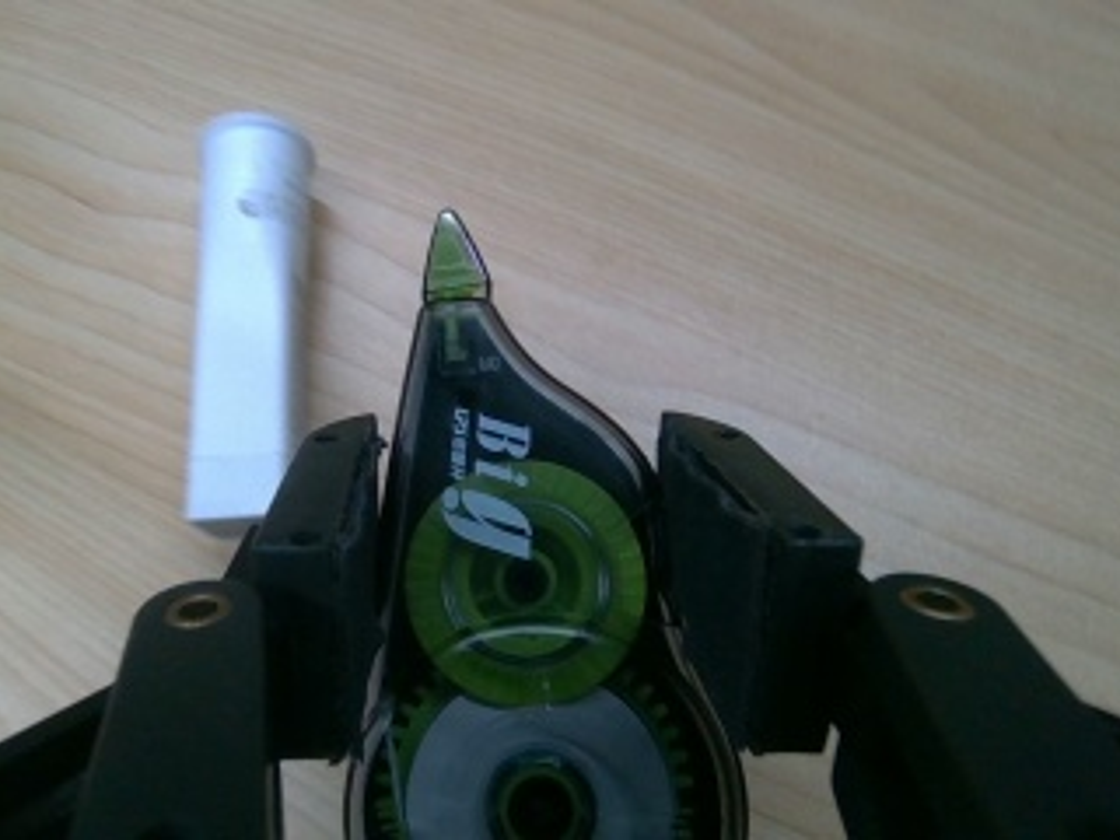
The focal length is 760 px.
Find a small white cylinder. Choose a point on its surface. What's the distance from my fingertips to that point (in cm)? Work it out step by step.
Where the fingertips would meet: at (514, 464), depth ≈ 11.2 cm
Small white cylinder: at (257, 148), depth ≈ 16.3 cm
Forward = object depth - fingertip depth = 16.3 - 11.2 = 5.1 cm
Right of the fingertips ≈ -5.1 cm
Down from the fingertips ≈ -6.5 cm
Total distance = √(forward² + right² + down²) = √(5.1² + (-5.1)² + (-6.5)²) = 9.7 cm
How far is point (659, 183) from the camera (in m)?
0.188
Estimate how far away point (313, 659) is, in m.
0.072
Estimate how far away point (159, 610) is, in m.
0.067
